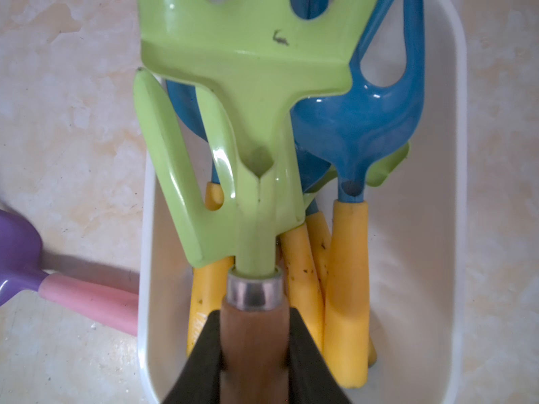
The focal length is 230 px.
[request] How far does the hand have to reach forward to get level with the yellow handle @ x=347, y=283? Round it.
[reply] Roughly 3 centimeters
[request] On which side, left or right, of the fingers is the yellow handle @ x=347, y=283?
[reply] Right
